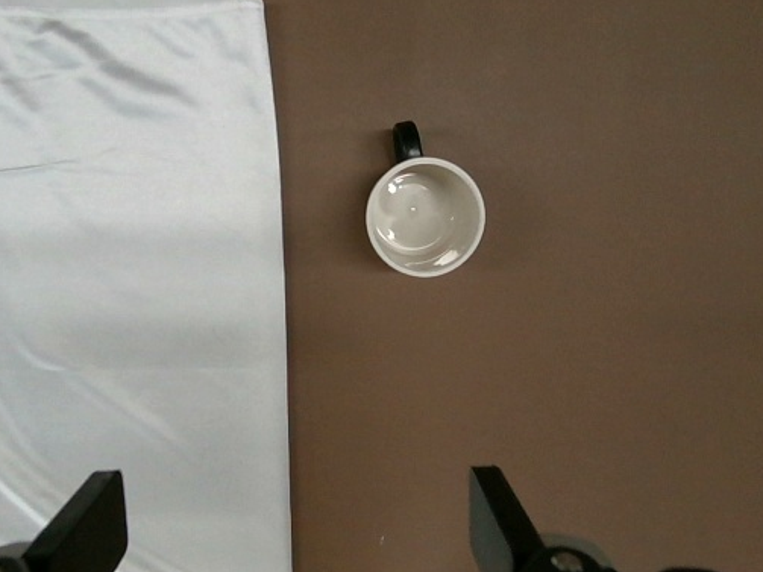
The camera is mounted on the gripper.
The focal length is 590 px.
<question>What's the left-right and up-down distance between where the gripper is pointing and the cup, in cm? Use a full sentence.</question>
<answer>To aim the arm at the cup, jog it 9.8cm right and 6.6cm up.</answer>
<question>How far ahead of the fingertips, along the gripper's axis, is the cup, in cm? Use a full sentence.</question>
<answer>The approach-axis offset between the TCP and the cup is 39.1cm.</answer>
